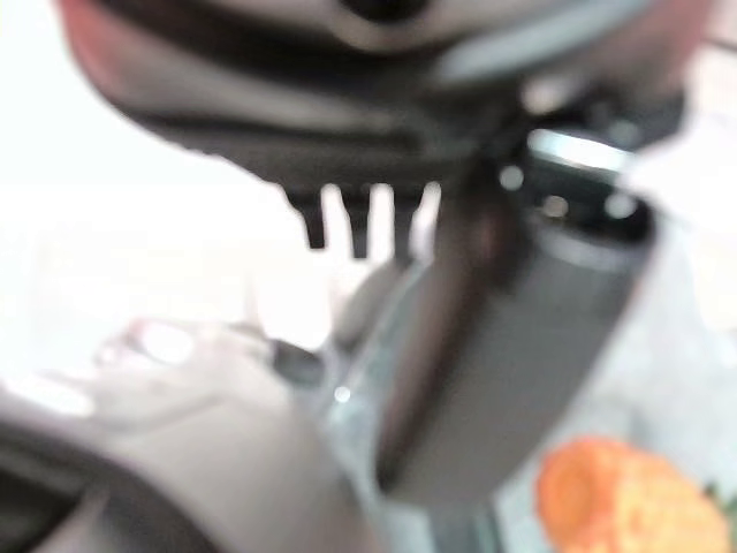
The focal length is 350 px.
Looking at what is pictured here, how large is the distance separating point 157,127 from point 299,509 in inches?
3.63

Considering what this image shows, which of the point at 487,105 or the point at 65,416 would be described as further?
the point at 65,416

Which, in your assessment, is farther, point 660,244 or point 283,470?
point 283,470

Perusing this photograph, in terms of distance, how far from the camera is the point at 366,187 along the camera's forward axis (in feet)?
0.228

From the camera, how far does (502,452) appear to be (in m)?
0.071

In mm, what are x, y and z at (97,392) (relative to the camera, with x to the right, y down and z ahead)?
(-74, 26, 89)

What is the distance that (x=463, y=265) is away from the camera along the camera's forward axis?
55 millimetres

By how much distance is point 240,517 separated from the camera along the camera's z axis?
0.259ft

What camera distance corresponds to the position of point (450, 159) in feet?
0.184

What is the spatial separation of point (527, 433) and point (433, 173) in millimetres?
52

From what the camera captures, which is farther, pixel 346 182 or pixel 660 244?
pixel 346 182

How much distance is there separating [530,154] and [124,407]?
106 millimetres

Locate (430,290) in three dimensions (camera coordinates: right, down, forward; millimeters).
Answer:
(8, 0, 65)

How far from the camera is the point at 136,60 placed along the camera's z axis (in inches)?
1.72

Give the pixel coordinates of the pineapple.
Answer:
[615,494]

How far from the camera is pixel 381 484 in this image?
0.304ft

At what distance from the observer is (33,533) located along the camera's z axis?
0.097m
